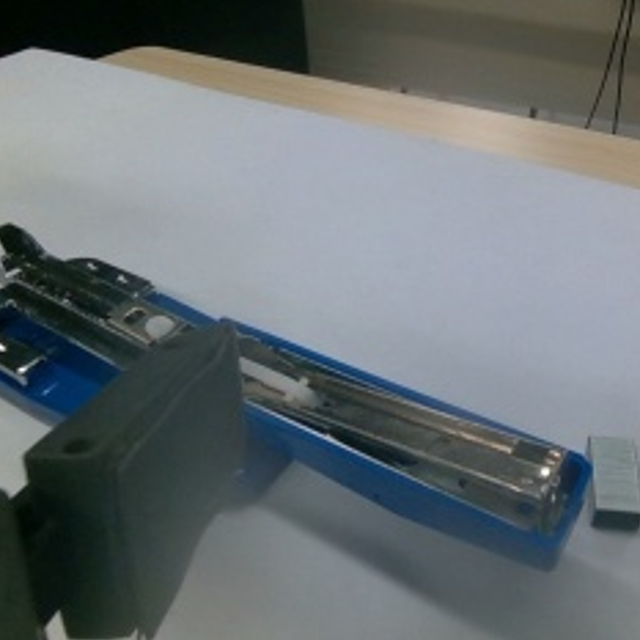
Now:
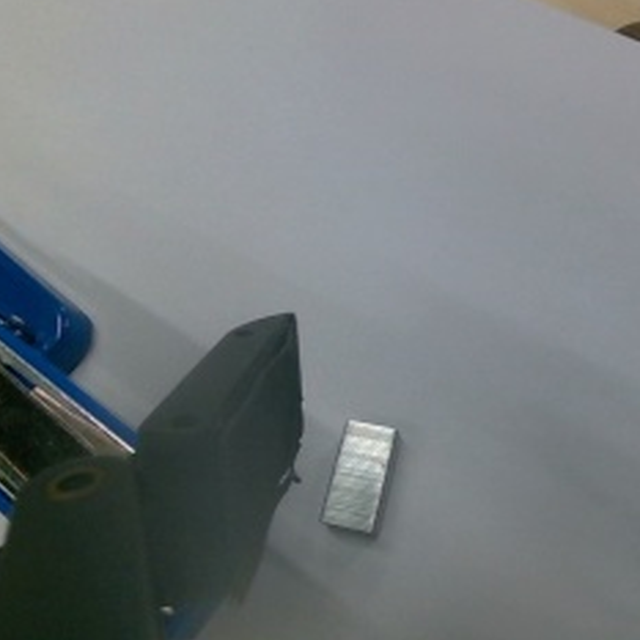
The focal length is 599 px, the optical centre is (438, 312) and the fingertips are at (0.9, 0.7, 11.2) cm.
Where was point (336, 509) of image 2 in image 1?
[606, 499]
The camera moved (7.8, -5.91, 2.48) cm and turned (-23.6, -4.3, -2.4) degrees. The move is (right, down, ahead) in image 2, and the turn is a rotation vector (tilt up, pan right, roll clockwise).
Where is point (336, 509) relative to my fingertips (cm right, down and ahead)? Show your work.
Same point in image 1: (606, 499)
Lens distortion: small
With the camera's turn undone = (606, 499) rotated by (23.6, 4.3, 2.4) degrees = (645, 255)
Disparity in x = 645 - 336 = 309 px
Pixels from centre = 645 - 438 = 207 px
Depth = (focal length * move right - pixels from centre * move ahead) / disparity = (599 * 7.8 - 207 * 2.48) / 309 = (4672.2 - 513.36) / 309 = 4158.84 / 309 = 13.5 cm
Right of the camera = (x - centre x) * depth / focal length = (336 - 438) * 13.5 / 599 = -2.3 cm
Down from the camera = (y - centre y) * depth / focal length = (509 - 312) * 13.5 / 599 = 4.4 cm
From the fingertips = (right, down, depth) - fingertips = (-2.3, 4.4, 13.5) - (0.9, 0.7, 11.2) = (-3.2, 3.7, 2.3) cm
Between the fingers? no
